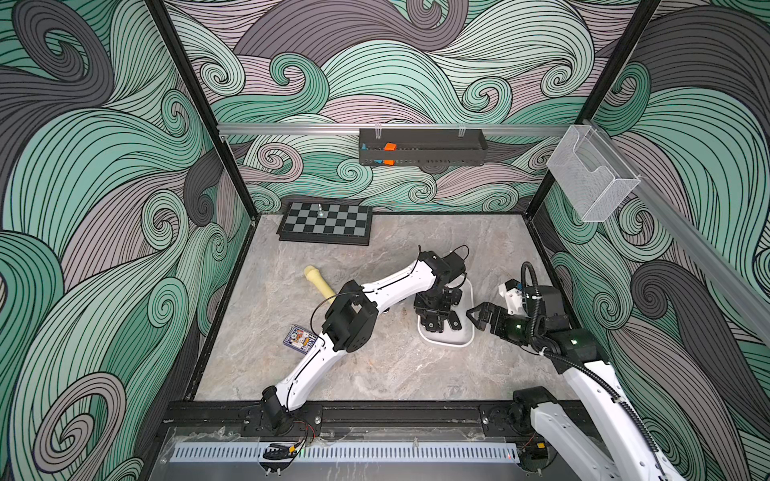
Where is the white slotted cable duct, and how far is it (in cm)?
(504, 451), 70.9 cm
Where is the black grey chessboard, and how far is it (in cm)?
(302, 221), 115.5 cm
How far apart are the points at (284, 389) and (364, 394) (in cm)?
24.8
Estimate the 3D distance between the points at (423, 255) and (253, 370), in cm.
59.2
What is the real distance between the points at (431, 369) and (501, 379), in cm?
19.4
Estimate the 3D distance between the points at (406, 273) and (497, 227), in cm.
70.3
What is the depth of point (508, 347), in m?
0.88
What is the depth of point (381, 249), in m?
1.12
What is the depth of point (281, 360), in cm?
85.3
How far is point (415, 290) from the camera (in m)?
0.66
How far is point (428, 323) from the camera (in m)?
0.89
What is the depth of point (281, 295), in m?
0.99
